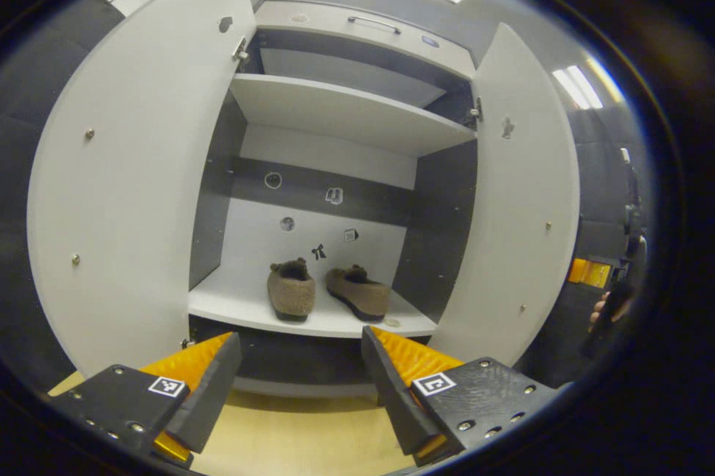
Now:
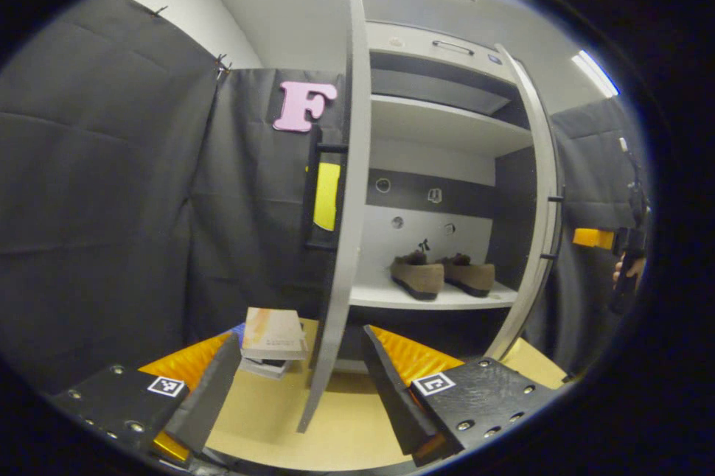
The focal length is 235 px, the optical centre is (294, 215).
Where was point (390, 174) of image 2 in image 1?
[283, 168]
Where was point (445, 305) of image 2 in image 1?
[316, 330]
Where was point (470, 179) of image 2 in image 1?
[383, 180]
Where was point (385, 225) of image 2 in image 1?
[271, 225]
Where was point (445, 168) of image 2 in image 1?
[352, 165]
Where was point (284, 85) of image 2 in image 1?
hidden
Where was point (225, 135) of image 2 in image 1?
hidden
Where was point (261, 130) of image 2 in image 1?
hidden
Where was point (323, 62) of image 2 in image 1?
hidden
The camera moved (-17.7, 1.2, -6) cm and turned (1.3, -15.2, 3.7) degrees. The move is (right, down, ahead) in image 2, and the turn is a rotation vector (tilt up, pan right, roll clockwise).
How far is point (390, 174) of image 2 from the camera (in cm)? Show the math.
In image 1: (283, 168)
Lens distortion: too large to triangulate
Depth by eye ≈ 68.6 cm
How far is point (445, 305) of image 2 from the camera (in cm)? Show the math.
In image 1: (316, 330)
Lens distortion: too large to triangulate
Depth by eye ≈ 38.7 cm
